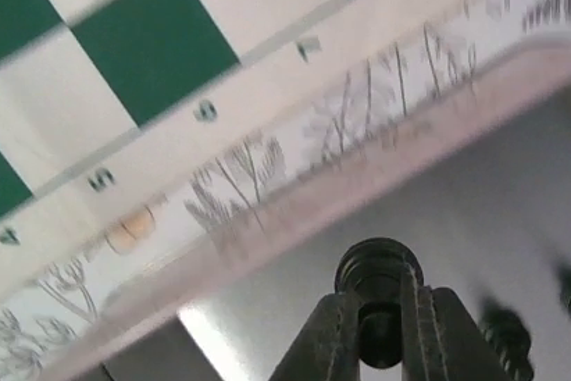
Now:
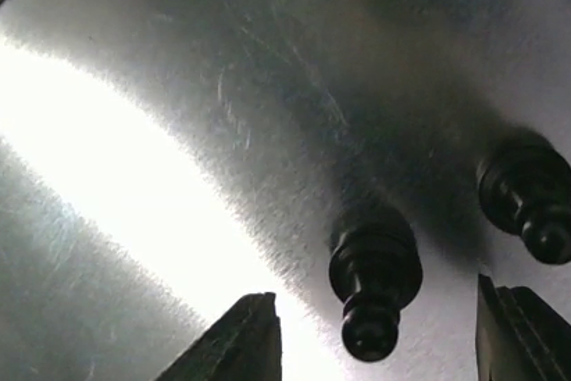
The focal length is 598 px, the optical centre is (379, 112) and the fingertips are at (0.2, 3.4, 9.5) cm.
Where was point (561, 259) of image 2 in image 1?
out of view
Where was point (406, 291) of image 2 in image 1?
[523, 347]
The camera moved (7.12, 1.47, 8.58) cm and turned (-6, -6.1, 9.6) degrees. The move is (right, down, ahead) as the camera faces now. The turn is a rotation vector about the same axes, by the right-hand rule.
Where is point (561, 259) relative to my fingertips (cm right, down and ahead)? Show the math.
Match in image 1: out of view, so can't triangulate
Depth ≈ 8.1 cm
Right of the camera = (x - centre x) · depth / focal length = (561 - 379) · 8.1 / 598 = 2.5 cm
Down from the camera = (y - centre y) · depth / focal length = (259 - 112) · 8.1 / 598 = 2.0 cm
From the fingertips = (right, down, depth) - fingertips = (2.5, 2.0, 8.1) - (0.2, 3.4, 9.5) = (2.3, -1.4, -1.4) cm
Between the fingers? no
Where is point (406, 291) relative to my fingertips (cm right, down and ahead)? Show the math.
Match in image 1: (523, 347)
Lens distortion: small
Without the rotation = (523, 347) rotated by (6, 6.1, -9.6) degrees = (619, 252)
Disparity in x = 619 - 406 = 213 px
Pixels from centre = 619 - 379 = 240 px
Depth = (focal length · move right - pixels from centre · move ahead) / disparity = (598 · 7.12 - 240 · 8.58) / 213 = (4257.76 - 2059.2) / 213 = 2198.56 / 213 = 10.3 cm
Right of the camera = (x - centre x) · depth / focal length = (406 - 379) · 10.3 / 598 = 0.5 cm
Down from the camera = (y - centre y) · depth / focal length = (291 - 112) · 10.3 / 598 = 3.1 cm
From the fingertips = (right, down, depth) - fingertips = (0.5, 3.1, 10.3) - (0.2, 3.4, 9.5) = (0.3, -0.3, 0.8) cm
Between the fingers? maybe
